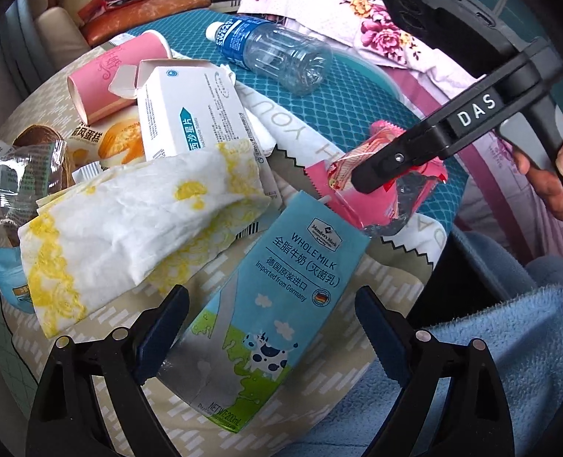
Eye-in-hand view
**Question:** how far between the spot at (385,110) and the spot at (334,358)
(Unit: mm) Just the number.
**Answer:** 267

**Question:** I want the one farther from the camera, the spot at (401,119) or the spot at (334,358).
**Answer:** spot at (401,119)

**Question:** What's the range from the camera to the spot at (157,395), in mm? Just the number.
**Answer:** 94

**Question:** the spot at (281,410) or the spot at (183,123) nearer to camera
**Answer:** spot at (281,410)

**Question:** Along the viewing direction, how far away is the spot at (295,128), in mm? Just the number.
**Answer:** 185

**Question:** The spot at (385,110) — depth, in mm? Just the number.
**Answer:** 230

